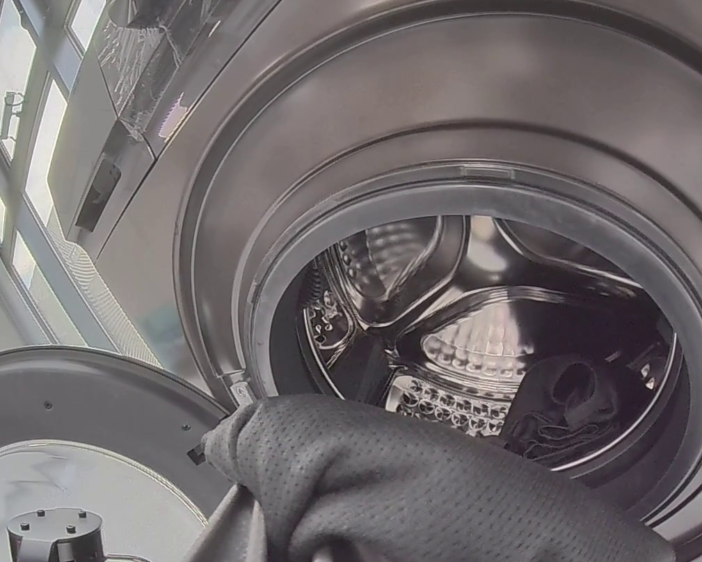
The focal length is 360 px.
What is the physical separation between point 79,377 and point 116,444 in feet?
0.23

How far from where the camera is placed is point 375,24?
0.444 feet

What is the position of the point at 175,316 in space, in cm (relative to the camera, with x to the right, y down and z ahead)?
(-16.0, 3.4, 30.6)

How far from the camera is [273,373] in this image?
0.28m

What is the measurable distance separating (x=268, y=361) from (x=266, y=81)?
200 mm

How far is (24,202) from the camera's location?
1988 mm

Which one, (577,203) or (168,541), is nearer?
(577,203)

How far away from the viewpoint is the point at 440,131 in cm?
15.7

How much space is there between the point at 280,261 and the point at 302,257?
17mm

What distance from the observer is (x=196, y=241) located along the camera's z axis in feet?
0.82

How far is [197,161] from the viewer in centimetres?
20.7

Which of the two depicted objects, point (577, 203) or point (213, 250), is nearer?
point (577, 203)

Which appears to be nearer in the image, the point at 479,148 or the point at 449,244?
the point at 479,148

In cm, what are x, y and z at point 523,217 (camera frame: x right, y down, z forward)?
(7.4, -2.7, 15.0)

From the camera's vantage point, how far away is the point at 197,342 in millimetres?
315

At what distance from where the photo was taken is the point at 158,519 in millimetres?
270

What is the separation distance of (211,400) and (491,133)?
1.017 feet
